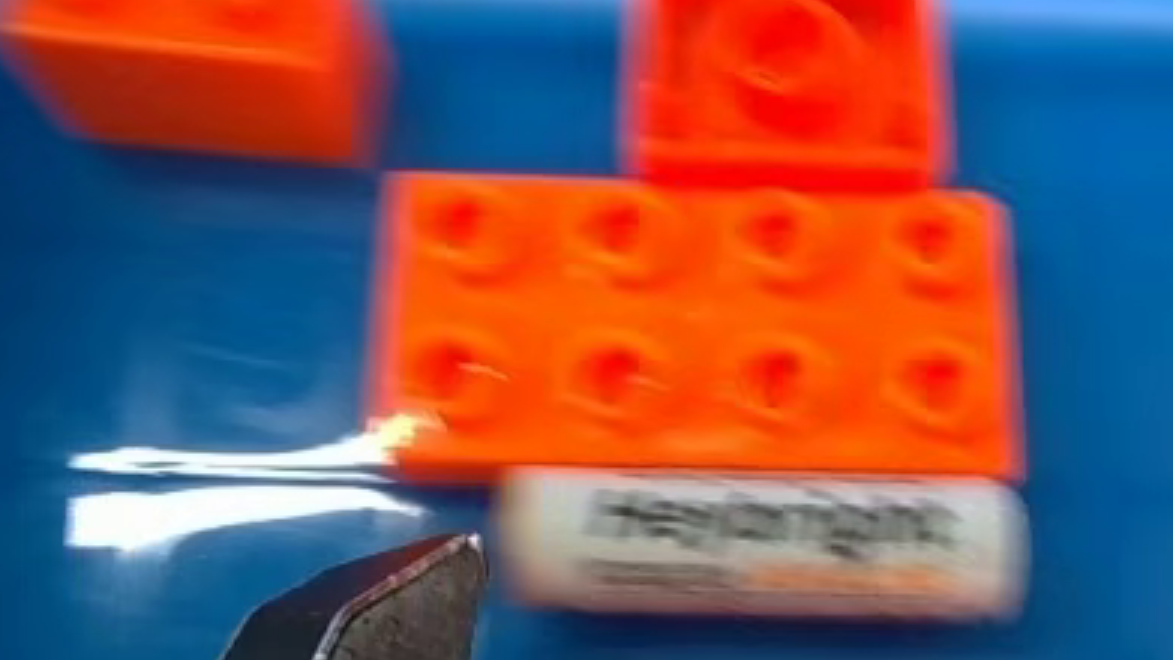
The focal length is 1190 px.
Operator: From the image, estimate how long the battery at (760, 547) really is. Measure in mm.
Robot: 54 millimetres
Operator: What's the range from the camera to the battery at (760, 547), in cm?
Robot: 12 centimetres
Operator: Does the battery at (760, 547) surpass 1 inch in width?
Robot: no
